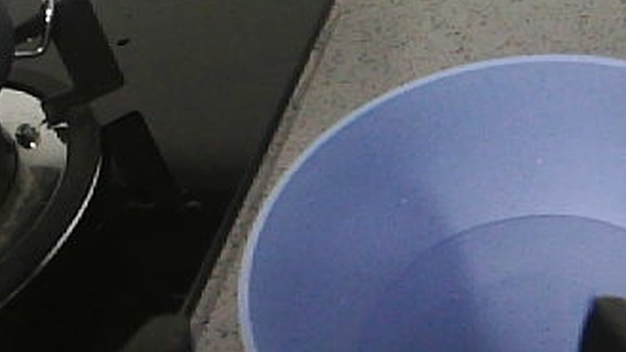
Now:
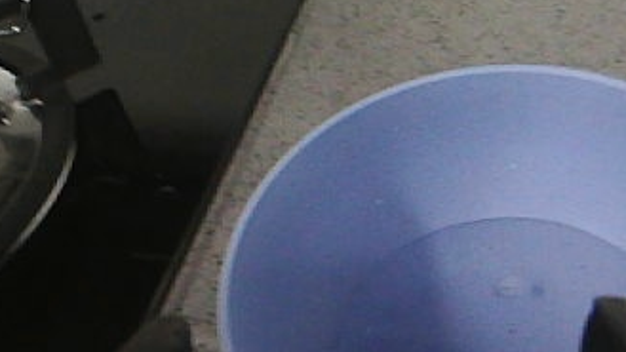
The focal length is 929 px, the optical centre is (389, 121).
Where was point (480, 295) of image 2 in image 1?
[512, 295]
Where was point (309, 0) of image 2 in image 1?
[330, 19]
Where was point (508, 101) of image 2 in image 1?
[533, 94]
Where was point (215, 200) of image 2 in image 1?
[241, 214]
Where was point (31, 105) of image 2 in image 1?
[57, 128]
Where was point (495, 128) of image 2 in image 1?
[520, 123]
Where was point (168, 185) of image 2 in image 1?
[193, 201]
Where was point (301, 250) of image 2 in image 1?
[326, 250]
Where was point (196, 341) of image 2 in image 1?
out of view
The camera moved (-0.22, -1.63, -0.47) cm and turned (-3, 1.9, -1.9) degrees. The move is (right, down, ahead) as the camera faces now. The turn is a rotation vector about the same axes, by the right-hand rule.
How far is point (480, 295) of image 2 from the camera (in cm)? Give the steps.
Same point in image 1: (512, 295)
Lens distortion: small
Without the rotation = (512, 295) rotated by (3, -1.9, 1.9) degrees = (475, 248)
Disparity in y = 248 − 295 = -47 px
Pixels from centre = 248 − 121 = 127 px
Depth = (focal length × move down − pixels from centre × move ahead) / disparity = (929 × (-1.63) − 127 × (-0.47)) / (-47) = (-1514.27 − (-59.69)) / (-47) = -1454.58 / (-47) = 30.9 cm
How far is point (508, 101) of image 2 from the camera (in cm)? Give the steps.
Same point in image 1: (533, 94)
Lens distortion: small
Without the rotation = (533, 94) rotated by (3, -1.9, 1.9) degrees = (504, 50)
Disparity in y = 50 − 101 = -51 px
Pixels from centre = 50 − 121 = -71 px
Depth = (focal length × move down − pixels from centre × move ahead) / disparity = (929 × (-1.63) − (-71) × (-0.47)) / (-51) = (-1514.27 − 33.37) / (-51) = -1547.64 / (-51) = 30.3 cm
